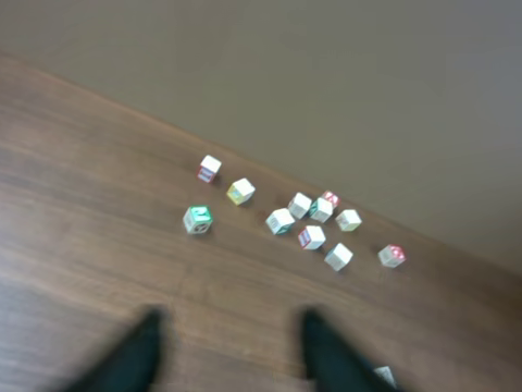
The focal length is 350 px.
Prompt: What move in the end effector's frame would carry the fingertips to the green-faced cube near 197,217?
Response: 5.9 centimeters to the left / 18.1 centimeters down / 37.8 centimeters forward

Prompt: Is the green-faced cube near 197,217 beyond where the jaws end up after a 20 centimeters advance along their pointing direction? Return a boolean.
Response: true

